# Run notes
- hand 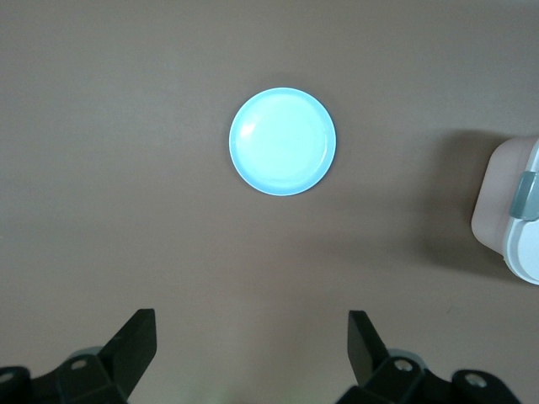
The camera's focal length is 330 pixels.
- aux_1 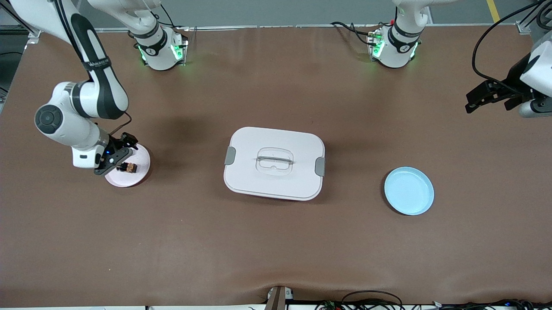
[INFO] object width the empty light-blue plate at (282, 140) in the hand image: 0.185 metres.
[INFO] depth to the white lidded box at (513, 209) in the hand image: 0.445 metres.
